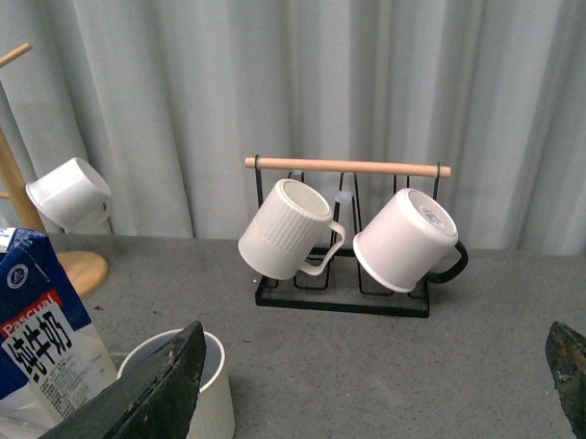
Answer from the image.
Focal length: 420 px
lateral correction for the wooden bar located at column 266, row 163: Left.
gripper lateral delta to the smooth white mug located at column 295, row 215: 0.051 metres left.
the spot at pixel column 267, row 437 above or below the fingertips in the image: Below.
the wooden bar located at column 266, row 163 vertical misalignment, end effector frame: 0.108 metres down.
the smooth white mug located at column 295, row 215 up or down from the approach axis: Down.
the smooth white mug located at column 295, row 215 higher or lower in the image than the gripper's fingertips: Higher.
